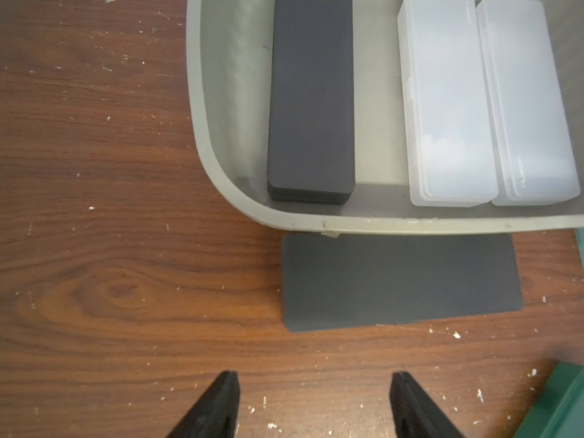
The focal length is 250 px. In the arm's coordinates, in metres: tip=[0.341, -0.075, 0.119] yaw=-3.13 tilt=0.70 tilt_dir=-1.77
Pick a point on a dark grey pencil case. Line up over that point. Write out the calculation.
Dark grey pencil case: at (400, 280)
Where the gripper would land: (294, 331)
Error right in the picture ≈ 0.083 m
Error up in the picture ≈ 0.033 m
Picture right, in the arm's axes = (cos(yaw), sin(yaw)) = (cos(-3.13), sin(-3.13)) = (-1.000, -0.012)
Picture up, in the arm's axes = (-sin(yaw), cos(yaw)) = (0.012, -1.000)
Move = error right × picture right + error up × picture up = 0.083 × (-1.000, -0.012) + 0.033 × (0.012, -1.000) = (-0.083, -0.034) m
New position = tip + move = (0.341, -0.075) + (-0.083, -0.034) = (0.258, -0.109) m
Length of the move = √((-0.083)² + (-0.034)²) = 0.090 m
Already lined up (within 0.02 m)? 0.090 ≥ 0.02, so no
